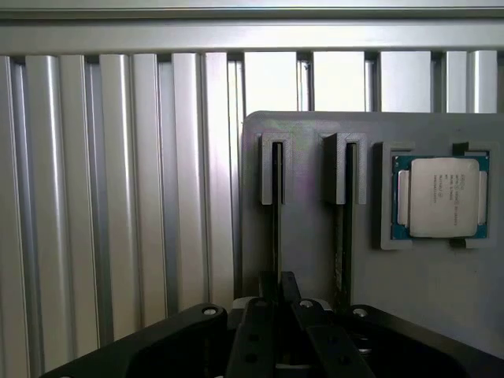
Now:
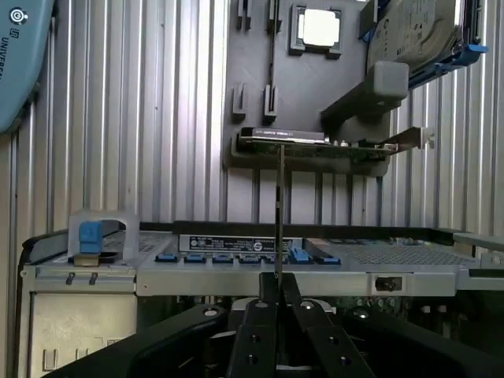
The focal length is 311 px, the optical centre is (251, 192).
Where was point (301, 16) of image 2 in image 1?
[402, 173]
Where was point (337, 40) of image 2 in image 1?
[484, 220]
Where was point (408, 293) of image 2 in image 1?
out of view
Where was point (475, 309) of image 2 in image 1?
out of view
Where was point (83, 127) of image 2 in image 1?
out of view
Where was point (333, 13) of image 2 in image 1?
[474, 161]
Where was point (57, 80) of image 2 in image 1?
out of view
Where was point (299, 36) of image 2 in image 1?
[401, 222]
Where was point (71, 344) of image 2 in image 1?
out of view
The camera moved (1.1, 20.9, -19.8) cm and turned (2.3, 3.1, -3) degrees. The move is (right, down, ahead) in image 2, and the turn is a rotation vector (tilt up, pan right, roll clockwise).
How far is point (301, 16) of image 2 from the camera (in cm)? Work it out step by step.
Match in image 1: (402, 173)
Lens distortion: small
Corrected for the turn = (402, 173) rotated by (-2.3, -3.1, 3) degrees = (382, 193)
Shift in y = 193 − 16 = 177 px
Pixels from centre = 193 − 192 = 1 px
Depth = (focal length × move down − pixels from centre × move ahead) / shift = (311 × 20.9 − 1 × (-19.8)) / 177 = (6499.9 − (-19.8)) / 177 = 6519.7 / 177 = 36.8 cm
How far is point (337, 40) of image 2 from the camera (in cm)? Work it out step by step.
Match in image 1: (484, 220)
Lens distortion: small
Corrected for the turn = (484, 220) rotated by (-2.3, -3.1, 3) degrees = (458, 243)
Shift in y = 243 − 40 = 203 px
Pixels from centre = 243 − 192 = 51 px
Depth = (focal length × move down − pixels from centre × move ahead) / shift = (311 × 20.9 − 51 × (-19.8)) / 203 = (6499.9 − (-1009.8)) / 203 = 7509.7 / 203 = 37.0 cm
